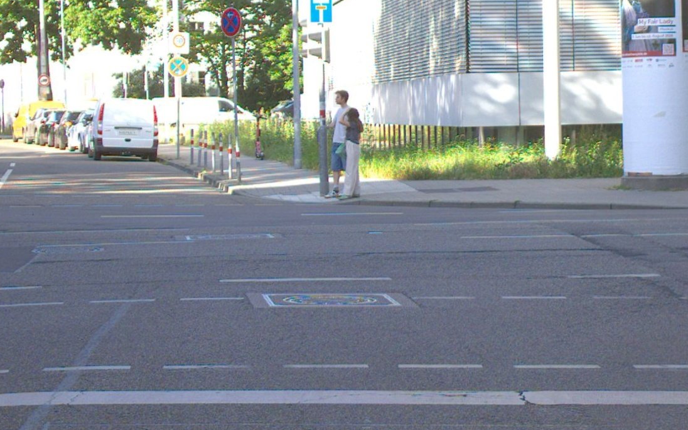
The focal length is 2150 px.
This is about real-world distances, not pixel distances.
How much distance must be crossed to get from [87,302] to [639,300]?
4.33m

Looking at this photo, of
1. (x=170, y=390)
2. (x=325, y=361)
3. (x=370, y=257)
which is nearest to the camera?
(x=170, y=390)

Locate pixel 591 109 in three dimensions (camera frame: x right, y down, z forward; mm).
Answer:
(5419, -2295, 47050)

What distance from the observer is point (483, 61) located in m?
47.3

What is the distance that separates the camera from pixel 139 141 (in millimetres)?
62923

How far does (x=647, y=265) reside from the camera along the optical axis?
64.8 feet

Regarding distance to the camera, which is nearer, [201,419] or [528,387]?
[201,419]

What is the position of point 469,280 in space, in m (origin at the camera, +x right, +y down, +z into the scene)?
(1.09, 0.56, 18.65)

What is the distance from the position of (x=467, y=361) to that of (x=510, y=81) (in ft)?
112

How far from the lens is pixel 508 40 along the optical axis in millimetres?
46934

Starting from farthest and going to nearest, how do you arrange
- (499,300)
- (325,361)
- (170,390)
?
(499,300) → (325,361) → (170,390)

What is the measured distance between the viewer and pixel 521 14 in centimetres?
4695

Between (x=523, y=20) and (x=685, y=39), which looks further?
(x=523, y=20)

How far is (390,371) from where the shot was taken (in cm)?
1264

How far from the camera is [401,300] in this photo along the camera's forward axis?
16.9 metres

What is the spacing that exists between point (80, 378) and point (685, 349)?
13.1 ft

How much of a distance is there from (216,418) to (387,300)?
6.18 metres

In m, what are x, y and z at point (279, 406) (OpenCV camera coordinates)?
(-0.34, 0.99, 11.27)

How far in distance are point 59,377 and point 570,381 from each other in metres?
2.94

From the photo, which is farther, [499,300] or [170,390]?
[499,300]

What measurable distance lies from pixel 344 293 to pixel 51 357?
174 inches

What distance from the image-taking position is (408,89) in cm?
6119

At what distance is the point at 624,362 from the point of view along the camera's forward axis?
43.5 ft
